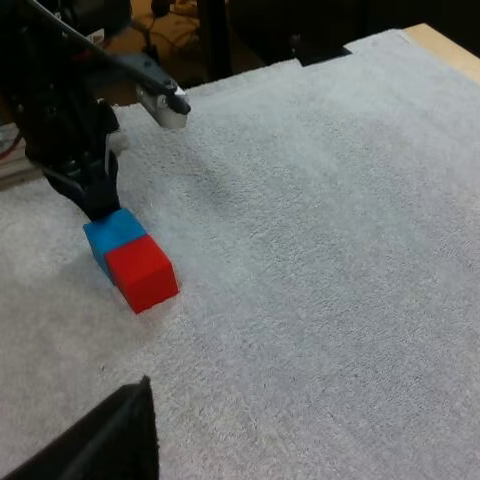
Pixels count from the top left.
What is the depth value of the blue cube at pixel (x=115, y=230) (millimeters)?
Looks like 499 millimeters.

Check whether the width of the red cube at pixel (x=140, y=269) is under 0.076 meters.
yes

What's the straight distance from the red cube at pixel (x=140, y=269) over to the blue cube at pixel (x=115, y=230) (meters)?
About 0.050 meters, straight-line.

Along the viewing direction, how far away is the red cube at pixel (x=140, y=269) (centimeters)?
Approximately 47.2 centimeters.

